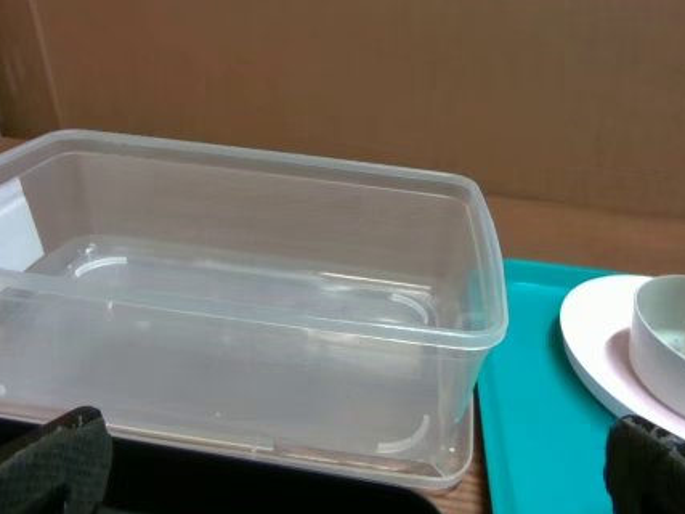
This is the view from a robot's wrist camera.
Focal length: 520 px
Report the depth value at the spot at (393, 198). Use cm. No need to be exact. 37
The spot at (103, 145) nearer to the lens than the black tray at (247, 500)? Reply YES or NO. NO
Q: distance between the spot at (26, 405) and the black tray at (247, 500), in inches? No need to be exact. 6
